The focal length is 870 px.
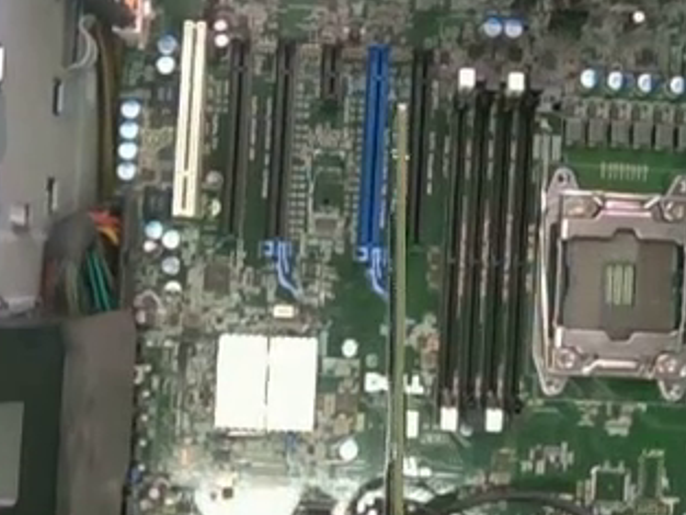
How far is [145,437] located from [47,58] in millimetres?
173

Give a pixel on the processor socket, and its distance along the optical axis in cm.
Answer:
(614,285), 39.3 cm

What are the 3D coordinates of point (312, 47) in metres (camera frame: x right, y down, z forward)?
(-0.014, -0.096, 0.392)

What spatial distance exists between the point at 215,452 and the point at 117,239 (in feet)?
0.349

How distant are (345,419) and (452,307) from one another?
70 millimetres

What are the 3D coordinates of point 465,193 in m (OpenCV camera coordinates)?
(0.056, -0.029, 0.392)

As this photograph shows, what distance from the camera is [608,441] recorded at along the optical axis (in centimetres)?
39.6

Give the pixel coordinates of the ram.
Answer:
[395, 334]

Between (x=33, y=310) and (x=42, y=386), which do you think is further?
(x=33, y=310)

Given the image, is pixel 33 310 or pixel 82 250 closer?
pixel 33 310

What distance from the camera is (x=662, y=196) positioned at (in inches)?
15.40

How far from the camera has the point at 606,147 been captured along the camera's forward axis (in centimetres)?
39.4

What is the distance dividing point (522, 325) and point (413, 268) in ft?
0.184

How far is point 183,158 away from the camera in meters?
0.377

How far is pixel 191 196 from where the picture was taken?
0.377 meters

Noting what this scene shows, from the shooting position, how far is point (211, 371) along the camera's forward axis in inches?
15.45

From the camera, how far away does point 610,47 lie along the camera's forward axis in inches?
15.52

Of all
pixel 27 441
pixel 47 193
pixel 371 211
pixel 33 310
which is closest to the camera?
pixel 27 441

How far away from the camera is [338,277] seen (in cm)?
39.3
